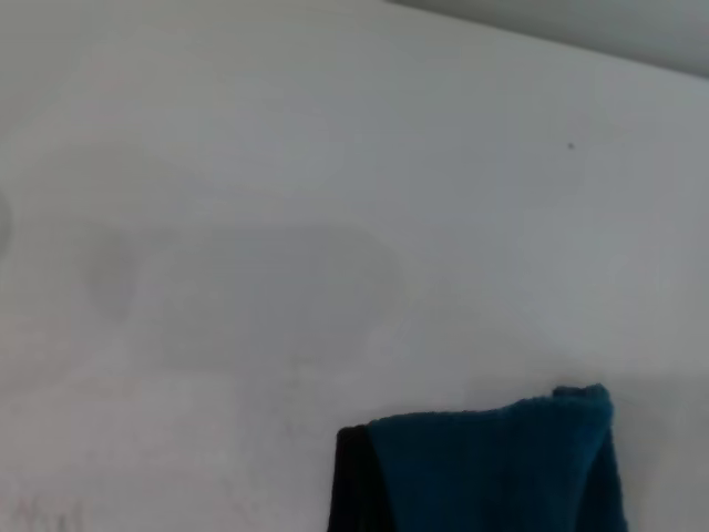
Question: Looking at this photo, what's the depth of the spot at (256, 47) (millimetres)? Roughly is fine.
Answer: 334 millimetres.

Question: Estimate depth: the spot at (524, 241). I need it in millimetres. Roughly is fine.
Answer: 279 millimetres.

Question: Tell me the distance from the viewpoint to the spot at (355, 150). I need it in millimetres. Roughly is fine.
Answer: 303 millimetres.

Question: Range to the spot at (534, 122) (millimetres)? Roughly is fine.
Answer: 308 millimetres.

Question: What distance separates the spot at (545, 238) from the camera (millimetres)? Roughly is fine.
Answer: 280 millimetres.

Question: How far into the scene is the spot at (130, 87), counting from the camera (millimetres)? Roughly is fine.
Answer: 322 millimetres.

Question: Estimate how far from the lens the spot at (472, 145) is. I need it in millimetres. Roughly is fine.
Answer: 302 millimetres.

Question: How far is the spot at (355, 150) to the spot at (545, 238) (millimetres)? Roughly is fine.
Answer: 93 millimetres.

